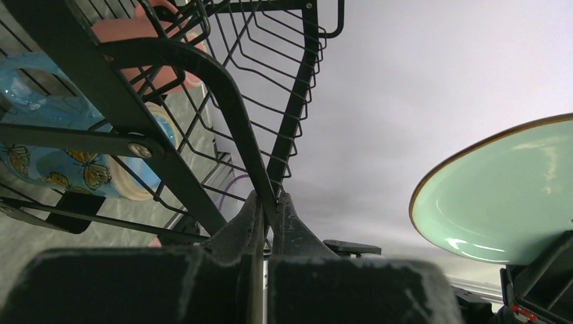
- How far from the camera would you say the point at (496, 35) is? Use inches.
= 18
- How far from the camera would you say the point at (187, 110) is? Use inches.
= 21
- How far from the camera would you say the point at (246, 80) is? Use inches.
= 23
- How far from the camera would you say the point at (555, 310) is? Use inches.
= 10
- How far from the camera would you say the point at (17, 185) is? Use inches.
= 11
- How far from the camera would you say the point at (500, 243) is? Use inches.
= 11
